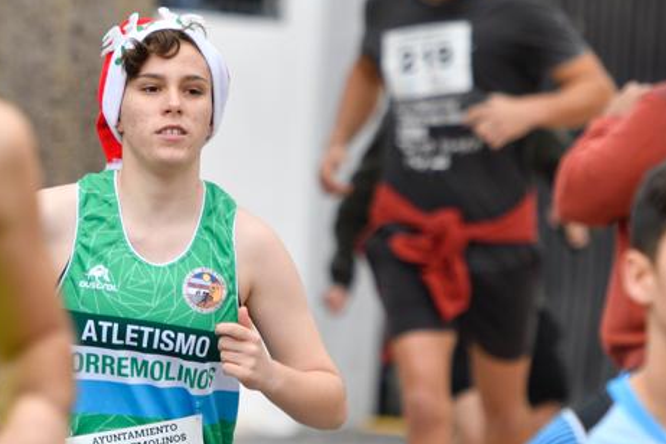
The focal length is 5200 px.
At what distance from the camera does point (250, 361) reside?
9146 millimetres

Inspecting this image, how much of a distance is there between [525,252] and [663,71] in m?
8.65

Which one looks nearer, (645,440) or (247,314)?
(645,440)

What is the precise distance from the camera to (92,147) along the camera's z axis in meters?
17.2

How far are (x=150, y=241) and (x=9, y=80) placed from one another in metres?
7.44

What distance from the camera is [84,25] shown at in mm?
17303

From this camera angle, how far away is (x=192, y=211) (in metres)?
9.87

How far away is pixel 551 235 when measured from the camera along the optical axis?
2566 centimetres

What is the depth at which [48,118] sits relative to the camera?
674 inches

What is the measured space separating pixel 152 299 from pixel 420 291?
666cm

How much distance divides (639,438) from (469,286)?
9.31m

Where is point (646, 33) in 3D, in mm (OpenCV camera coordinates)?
(1514, -909, 25201)

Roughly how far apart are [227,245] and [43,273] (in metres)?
2.93

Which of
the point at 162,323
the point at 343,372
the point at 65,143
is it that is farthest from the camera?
the point at 343,372

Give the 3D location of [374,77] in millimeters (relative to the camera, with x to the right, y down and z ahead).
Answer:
(136, -478, 17203)

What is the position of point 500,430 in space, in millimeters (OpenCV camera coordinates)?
(533, 661, 16531)

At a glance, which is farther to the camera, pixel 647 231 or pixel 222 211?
pixel 222 211

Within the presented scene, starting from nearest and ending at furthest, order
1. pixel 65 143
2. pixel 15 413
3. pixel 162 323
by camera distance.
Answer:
pixel 15 413, pixel 162 323, pixel 65 143

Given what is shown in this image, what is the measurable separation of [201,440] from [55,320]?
2.75 m

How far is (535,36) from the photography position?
54.0 feet

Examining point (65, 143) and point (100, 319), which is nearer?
point (100, 319)

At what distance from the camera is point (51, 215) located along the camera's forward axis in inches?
384

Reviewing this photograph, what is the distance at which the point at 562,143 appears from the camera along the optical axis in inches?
650
